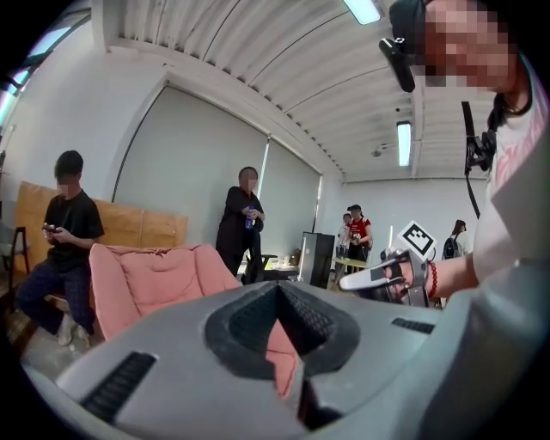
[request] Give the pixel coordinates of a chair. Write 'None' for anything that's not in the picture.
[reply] column 164, row 279
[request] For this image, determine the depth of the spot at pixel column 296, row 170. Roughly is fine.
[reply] Looks like 2.4 m.
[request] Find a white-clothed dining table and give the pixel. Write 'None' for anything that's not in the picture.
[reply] None
